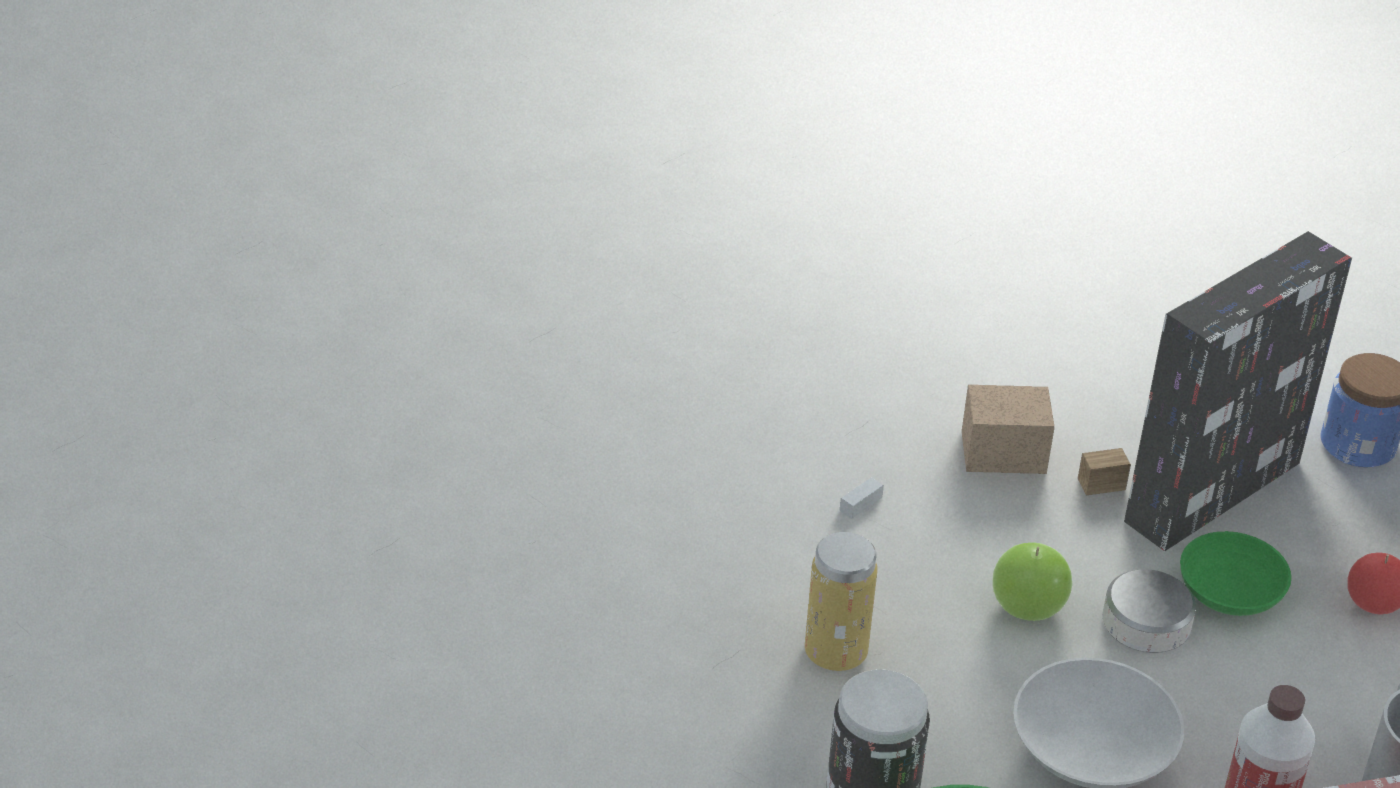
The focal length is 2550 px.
Q1. The block at x=1104, y=471 — depth? A rough figure will do.
A1. 256 cm

Q2. depth of the box at x=1235, y=388
A rough figure will do.
A2. 243 cm

Q3. which one closer to camera, the jar at x=879, y=732 or the point at x=1268, y=111?
A3. the jar at x=879, y=732

Q4. Is the point at x=947, y=113 more in the foreground than the can at x=1149, y=611?
A4. no

Q5. Please report the distance between the lens and the point at x=1213, y=552. A rough figure will do.
A5. 250 cm

